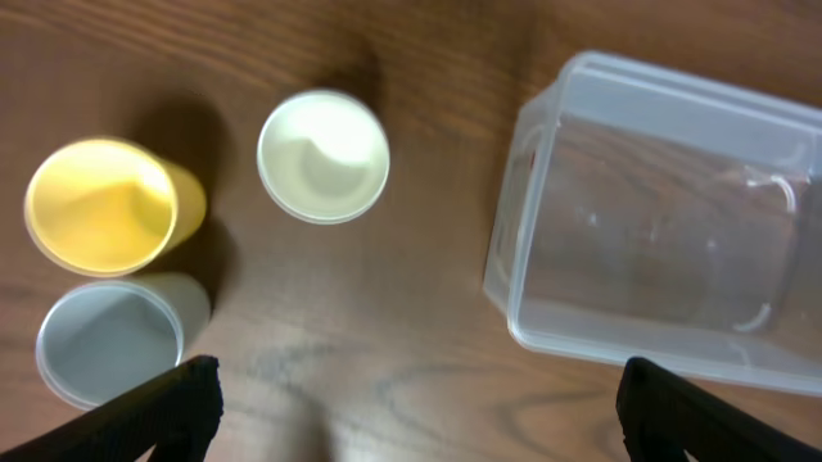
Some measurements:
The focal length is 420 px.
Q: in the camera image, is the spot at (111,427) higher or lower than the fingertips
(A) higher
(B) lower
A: (B)
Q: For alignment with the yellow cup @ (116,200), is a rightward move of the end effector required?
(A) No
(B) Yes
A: (A)
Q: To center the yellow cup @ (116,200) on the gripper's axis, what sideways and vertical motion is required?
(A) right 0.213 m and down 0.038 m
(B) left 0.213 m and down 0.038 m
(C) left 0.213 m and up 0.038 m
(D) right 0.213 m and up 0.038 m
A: (B)
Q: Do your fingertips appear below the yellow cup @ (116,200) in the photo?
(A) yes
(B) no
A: (A)
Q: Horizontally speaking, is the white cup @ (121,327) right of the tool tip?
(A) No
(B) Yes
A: (A)
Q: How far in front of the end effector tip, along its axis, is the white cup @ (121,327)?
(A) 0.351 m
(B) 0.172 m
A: (B)
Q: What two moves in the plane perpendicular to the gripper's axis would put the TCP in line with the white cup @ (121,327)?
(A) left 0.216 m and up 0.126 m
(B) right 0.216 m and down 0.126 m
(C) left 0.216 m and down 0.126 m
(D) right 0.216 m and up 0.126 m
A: (C)
